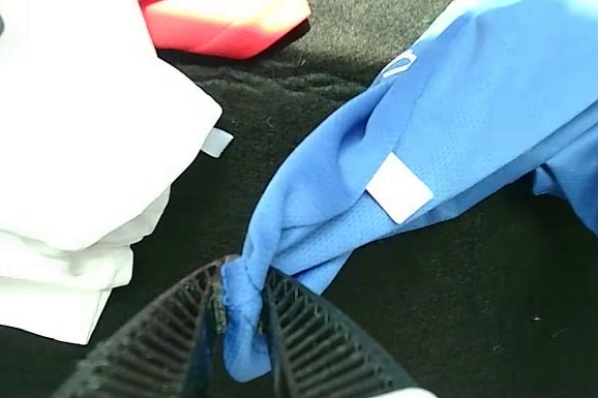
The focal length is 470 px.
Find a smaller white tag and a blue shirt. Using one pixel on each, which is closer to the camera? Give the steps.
Smaller white tag: pixel (215, 143), depth ≈ 22.3 cm
Blue shirt: pixel (459, 111), depth ≈ 13.9 cm
Depths: 13.9 < 22.3
Closer to the camera: blue shirt
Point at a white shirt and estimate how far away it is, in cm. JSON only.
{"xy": [56, 121], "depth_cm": 16.6}
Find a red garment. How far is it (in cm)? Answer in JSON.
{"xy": [228, 7], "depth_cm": 18.6}
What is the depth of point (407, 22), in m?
0.208
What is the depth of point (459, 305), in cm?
26.3
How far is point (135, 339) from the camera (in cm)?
9.9
